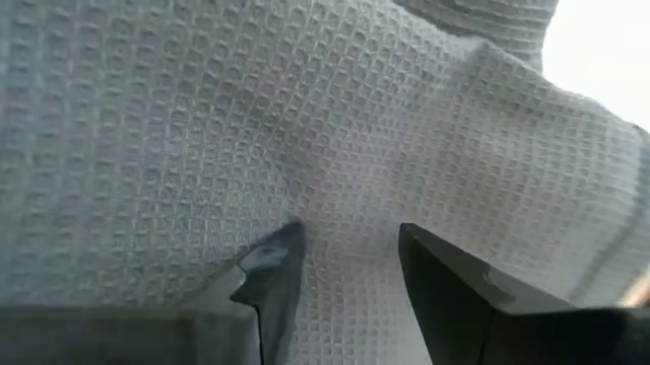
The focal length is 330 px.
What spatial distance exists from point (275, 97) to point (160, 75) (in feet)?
0.093

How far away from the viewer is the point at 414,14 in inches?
4.12

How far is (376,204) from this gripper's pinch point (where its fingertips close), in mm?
13

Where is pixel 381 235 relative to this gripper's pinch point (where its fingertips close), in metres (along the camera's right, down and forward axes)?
(0.009, 0.000, 0.001)

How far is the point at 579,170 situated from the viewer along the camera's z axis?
0.124 meters

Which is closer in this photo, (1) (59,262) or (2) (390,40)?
(1) (59,262)

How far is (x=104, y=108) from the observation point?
74 millimetres

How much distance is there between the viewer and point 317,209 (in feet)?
0.336

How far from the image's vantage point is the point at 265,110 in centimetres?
8.9

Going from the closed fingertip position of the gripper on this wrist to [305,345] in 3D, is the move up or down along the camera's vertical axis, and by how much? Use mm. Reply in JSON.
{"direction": "down", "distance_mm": 35}

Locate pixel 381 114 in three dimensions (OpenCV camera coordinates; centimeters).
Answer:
(1.8, -2.1, 10.4)

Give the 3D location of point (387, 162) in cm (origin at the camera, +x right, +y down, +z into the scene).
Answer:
(2.1, -0.6, 10.9)

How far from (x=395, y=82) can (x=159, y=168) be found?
0.072m

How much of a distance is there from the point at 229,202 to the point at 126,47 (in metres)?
0.044

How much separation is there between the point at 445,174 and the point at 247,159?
0.226 feet

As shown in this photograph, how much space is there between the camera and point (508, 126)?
0.119m

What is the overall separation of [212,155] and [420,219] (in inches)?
2.88

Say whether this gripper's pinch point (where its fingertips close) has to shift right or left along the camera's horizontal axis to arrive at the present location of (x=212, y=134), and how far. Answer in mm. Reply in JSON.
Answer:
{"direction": "left", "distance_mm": 39}

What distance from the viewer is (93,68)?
72mm

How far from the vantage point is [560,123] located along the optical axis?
122 mm

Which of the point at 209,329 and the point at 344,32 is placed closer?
the point at 209,329

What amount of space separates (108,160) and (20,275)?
3.1 centimetres

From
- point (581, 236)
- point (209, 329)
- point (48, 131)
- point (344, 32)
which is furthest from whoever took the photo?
point (581, 236)

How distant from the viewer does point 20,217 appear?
0.070 metres

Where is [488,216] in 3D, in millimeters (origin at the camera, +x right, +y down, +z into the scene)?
(61, 13, 122)

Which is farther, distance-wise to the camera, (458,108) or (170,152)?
(458,108)

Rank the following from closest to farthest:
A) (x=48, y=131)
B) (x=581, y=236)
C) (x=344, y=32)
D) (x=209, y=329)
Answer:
(x=209, y=329) → (x=48, y=131) → (x=344, y=32) → (x=581, y=236)
